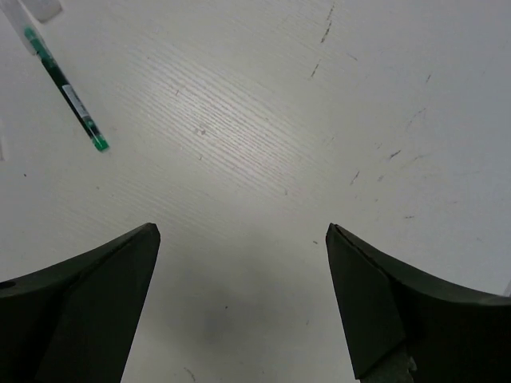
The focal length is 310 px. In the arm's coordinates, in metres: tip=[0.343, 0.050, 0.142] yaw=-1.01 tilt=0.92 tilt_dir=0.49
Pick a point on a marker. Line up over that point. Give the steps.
Marker: at (49, 61)
Spot straight below the gripper: (234, 218)
Offset right in the image ≈ -0.156 m
Offset up in the image ≈ 0.130 m
Image right, in the arm's axes = (cos(yaw), sin(yaw)) = (cos(-1.01), sin(-1.01)) = (0.532, -0.847)
Image up, in the arm's axes = (-sin(yaw), cos(yaw)) = (0.847, 0.532)
Move = offset right × image right + offset up × image up = -0.156 × (0.532, -0.847) + 0.130 × (0.847, 0.532) = (0.027, 0.201) m
New position = tip + move = (0.343, 0.050) + (0.027, 0.201) = (0.370, 0.251) m
Distance to move = √(0.027² + 0.201²) = 0.203 m
Already lined up (within 0.02 m)? 0.203 ≥ 0.02, so no
